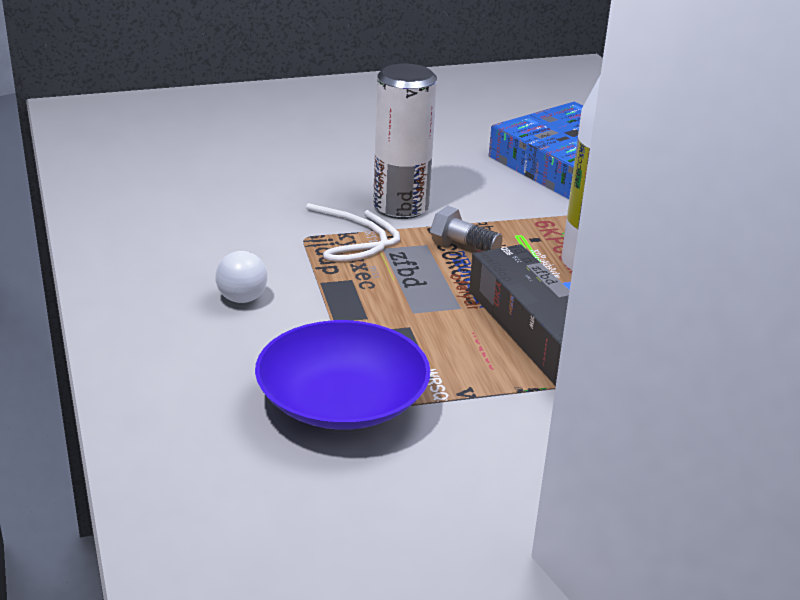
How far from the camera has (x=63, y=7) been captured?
1213mm

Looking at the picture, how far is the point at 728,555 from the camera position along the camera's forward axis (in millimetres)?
520

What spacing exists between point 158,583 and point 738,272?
0.38 m

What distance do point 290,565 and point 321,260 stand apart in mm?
360

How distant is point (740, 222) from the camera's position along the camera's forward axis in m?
0.47

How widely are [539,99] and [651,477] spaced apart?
82.3 centimetres

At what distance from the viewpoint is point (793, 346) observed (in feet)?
1.49

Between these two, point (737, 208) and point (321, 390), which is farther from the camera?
point (321, 390)

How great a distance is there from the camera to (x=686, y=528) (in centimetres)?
54.3

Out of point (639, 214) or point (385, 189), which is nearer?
point (639, 214)

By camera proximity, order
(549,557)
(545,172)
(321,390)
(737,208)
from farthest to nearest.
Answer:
(545,172), (321,390), (549,557), (737,208)

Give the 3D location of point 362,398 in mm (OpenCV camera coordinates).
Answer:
(-27, 70, 803)

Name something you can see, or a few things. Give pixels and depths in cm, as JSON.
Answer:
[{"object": "bolt", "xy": [462, 231], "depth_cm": 98.6}]

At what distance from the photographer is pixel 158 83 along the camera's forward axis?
129.0cm

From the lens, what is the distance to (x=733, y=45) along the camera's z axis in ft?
1.46

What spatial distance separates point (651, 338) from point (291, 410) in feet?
0.96

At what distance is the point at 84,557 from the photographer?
1.56 m

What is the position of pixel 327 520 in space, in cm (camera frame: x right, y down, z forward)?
(-4.5, 13.7, 70.4)
